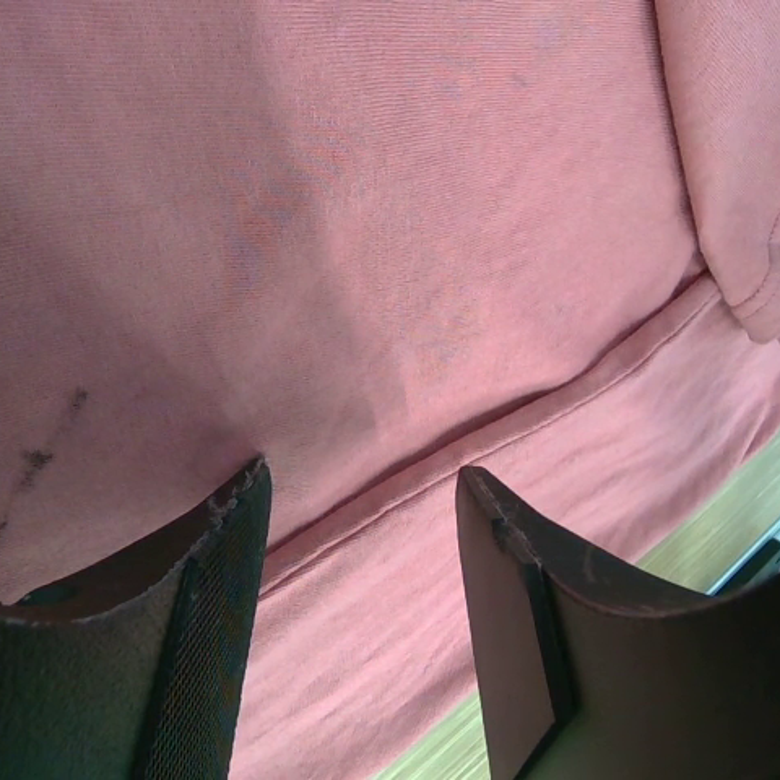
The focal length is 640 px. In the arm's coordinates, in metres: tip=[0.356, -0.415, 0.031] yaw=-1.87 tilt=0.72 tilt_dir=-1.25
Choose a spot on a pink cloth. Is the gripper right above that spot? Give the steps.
Pink cloth: pixel (369, 244)
Spot straight below the gripper: (334, 446)
Offset right in the image ≈ 0.009 m
Offset up in the image ≈ 0.050 m
Image right, in the arm's axes = (cos(yaw), sin(yaw)) = (cos(-1.87), sin(-1.87)) = (-0.295, -0.956)
Image up, in the arm's axes = (-sin(yaw), cos(yaw)) = (0.956, -0.295)
Move = offset right × image right + offset up × image up = 0.009 × (-0.295, -0.956) + 0.050 × (0.956, -0.295) = (0.045, -0.023) m
Target = tip + move = (0.356, -0.415) + (0.045, -0.023) = (0.401, -0.438) m
Distance to move = √(0.045² + (-0.023)²) = 0.051 m
Lined up (within 0.02 m)? 0.051 ≥ 0.02, so no
